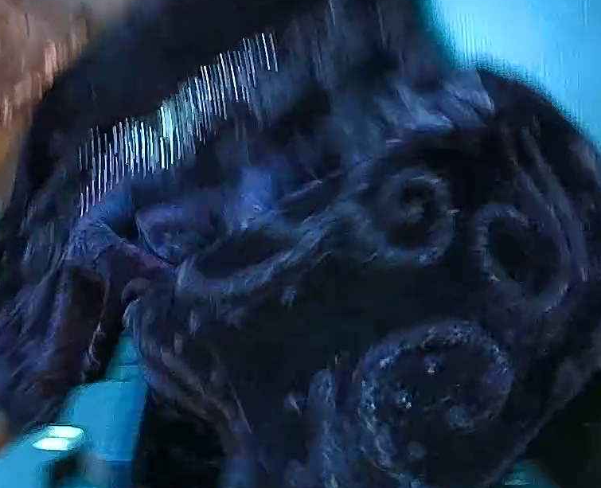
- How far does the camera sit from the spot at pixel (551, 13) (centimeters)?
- 17.6cm
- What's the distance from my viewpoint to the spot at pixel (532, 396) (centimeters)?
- 7.1cm
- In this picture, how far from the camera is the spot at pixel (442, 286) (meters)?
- 0.075m
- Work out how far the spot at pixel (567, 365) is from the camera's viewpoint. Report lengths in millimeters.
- 73mm
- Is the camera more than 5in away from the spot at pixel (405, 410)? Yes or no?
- No
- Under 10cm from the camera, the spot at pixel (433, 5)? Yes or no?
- No
